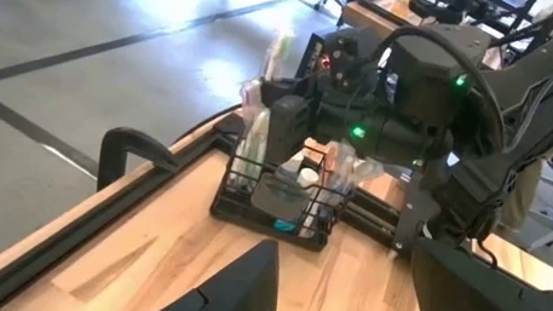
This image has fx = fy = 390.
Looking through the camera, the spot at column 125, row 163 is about 0.53 meters away.
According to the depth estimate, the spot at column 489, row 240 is 0.66 meters from the camera.
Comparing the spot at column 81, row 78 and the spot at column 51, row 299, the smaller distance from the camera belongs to the spot at column 51, row 299.
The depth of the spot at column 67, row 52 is 2.25 meters.
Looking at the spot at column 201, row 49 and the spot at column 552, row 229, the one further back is the spot at column 201, row 49.
